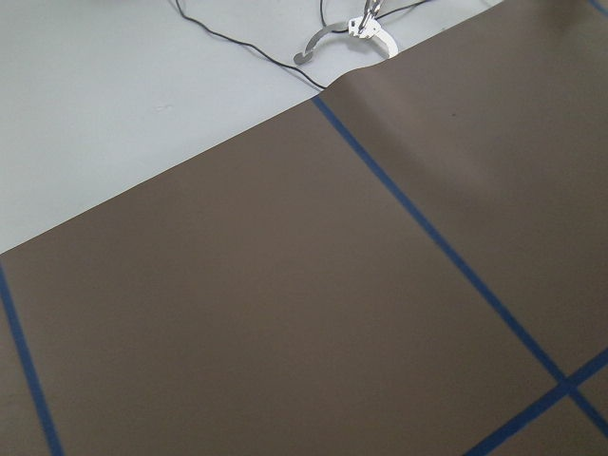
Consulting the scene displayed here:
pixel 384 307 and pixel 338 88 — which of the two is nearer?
pixel 384 307

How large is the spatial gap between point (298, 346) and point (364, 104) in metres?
0.275

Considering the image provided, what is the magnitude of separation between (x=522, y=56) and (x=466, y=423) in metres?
0.411

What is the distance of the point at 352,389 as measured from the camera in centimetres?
37.1

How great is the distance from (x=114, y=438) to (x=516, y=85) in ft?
1.755

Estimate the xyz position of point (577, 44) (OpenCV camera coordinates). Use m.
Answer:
(0.321, -0.220, 0.517)

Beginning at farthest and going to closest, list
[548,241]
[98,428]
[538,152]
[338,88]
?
1. [338,88]
2. [538,152]
3. [548,241]
4. [98,428]

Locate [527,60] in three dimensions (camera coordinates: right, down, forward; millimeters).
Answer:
(259, -198, 511)

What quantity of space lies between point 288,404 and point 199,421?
74 millimetres

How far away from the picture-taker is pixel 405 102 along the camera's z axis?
1.621ft

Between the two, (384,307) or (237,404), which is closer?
(237,404)

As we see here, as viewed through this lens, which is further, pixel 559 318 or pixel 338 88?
pixel 338 88

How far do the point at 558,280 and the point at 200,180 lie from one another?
1.174 feet

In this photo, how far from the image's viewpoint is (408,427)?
1.171 feet

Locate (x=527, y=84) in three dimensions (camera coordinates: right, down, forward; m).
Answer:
(0.252, -0.165, 0.497)

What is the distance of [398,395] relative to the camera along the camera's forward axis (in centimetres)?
36.8

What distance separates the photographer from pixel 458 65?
51.4 centimetres

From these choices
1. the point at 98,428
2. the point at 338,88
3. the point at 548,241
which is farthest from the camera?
the point at 338,88

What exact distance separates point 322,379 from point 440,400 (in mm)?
98

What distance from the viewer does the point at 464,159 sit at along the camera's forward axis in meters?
0.461

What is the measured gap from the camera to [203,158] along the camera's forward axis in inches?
18.59

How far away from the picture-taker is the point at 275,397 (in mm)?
371

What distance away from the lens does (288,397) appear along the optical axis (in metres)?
0.371
